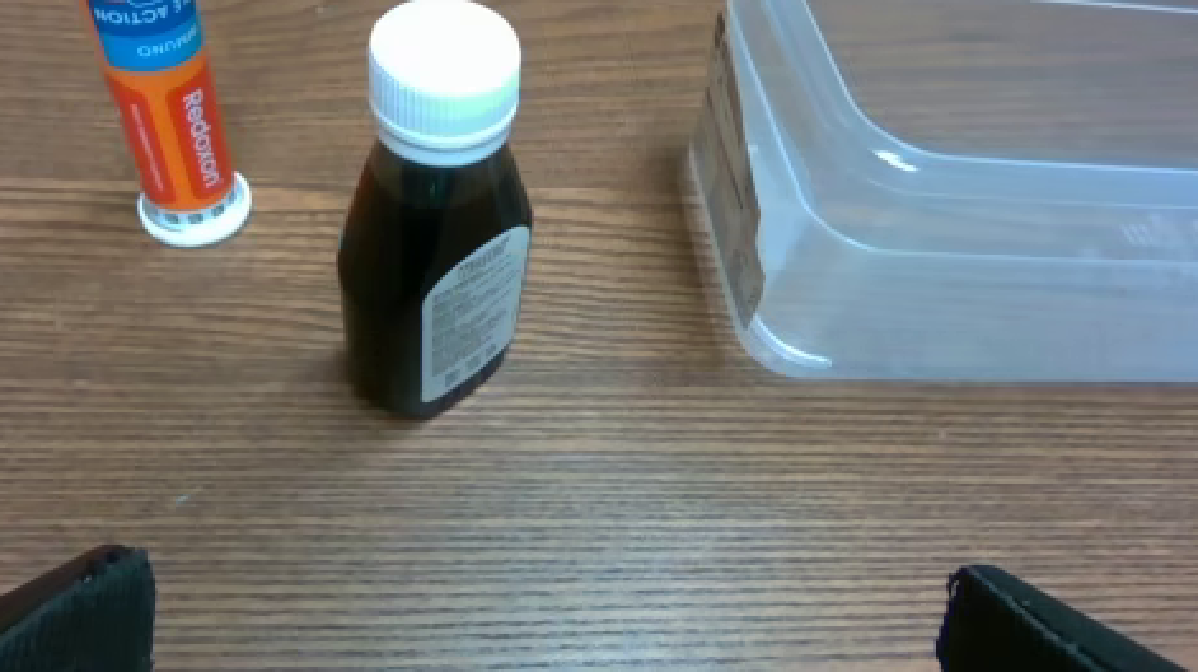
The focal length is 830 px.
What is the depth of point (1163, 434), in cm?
26.3
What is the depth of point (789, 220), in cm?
21.0
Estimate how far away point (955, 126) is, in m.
0.334
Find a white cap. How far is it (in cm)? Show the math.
Pixel: (443, 49)
Opposite edges: (370, 81), (517, 81)
Span in the image = 517 - 370 = 147 px
True span ≈ 2.8 cm
Distance = focal length * true span / span in the image = 830 * 2.8 / 147 = 15.8 cm
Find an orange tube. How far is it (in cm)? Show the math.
Pixel: (161, 110)
Opposite edges: (103, 48), (200, 18)
Span in the image = sqrt((200 - 103)^2 + (48 - 18)^2) = 102 px
True span ≈ 2.5 cm
Distance = focal length * true span / span in the image = 830 * 2.5 / 102 = 20.3 cm
